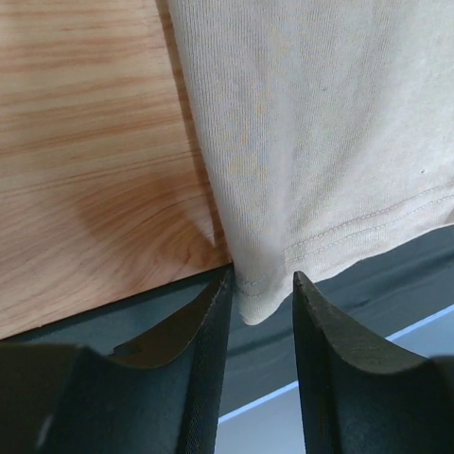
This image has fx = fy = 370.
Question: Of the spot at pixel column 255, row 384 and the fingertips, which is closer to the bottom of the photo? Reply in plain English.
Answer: The spot at pixel column 255, row 384 is closer to the bottom edge than the fingertips.

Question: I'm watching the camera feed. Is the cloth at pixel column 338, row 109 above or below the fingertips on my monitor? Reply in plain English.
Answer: The cloth at pixel column 338, row 109 appears above the fingertips in the photo.

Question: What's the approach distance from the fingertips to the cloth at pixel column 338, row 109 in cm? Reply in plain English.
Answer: Around 2.9 cm forward.

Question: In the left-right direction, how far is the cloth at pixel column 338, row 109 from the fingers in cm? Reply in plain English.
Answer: About 2.6 cm right, I think.

